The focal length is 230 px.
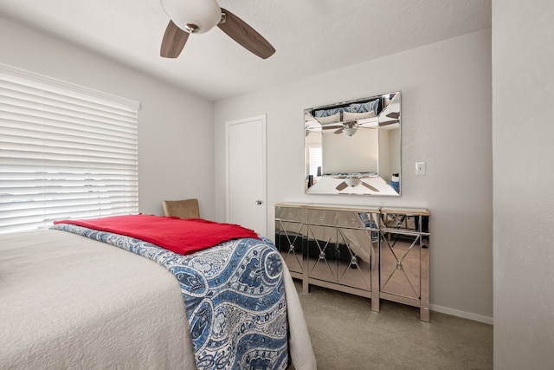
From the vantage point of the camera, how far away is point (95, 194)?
2461 millimetres

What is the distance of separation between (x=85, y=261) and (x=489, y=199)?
2897 millimetres

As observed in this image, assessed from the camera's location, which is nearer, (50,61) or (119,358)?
(119,358)

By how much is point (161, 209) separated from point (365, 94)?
288 centimetres

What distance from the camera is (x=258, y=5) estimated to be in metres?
1.75

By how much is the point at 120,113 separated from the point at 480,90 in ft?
12.0

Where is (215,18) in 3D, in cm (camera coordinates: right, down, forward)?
(-35, -97, 134)

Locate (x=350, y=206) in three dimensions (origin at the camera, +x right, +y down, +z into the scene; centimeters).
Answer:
(81, 24, 257)

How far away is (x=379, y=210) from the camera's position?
224 centimetres

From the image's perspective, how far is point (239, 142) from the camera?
11.7ft

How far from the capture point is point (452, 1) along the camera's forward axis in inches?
67.6

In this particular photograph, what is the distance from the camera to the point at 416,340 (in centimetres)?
179

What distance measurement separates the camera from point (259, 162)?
3.36 meters

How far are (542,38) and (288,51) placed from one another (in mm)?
2157

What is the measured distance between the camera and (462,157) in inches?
83.4

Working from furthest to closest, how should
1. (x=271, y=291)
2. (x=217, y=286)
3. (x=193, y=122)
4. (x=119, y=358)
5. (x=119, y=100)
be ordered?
1. (x=193, y=122)
2. (x=119, y=100)
3. (x=271, y=291)
4. (x=217, y=286)
5. (x=119, y=358)

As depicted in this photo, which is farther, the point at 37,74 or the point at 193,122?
the point at 193,122

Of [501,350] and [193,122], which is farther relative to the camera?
[193,122]

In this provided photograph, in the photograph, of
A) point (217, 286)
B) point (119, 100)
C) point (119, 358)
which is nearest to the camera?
point (119, 358)

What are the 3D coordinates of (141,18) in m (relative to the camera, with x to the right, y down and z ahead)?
(-1.10, -1.35, 1.88)

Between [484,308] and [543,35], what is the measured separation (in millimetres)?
2404

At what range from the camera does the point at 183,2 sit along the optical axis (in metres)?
1.23

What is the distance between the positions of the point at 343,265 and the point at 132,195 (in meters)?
2.54
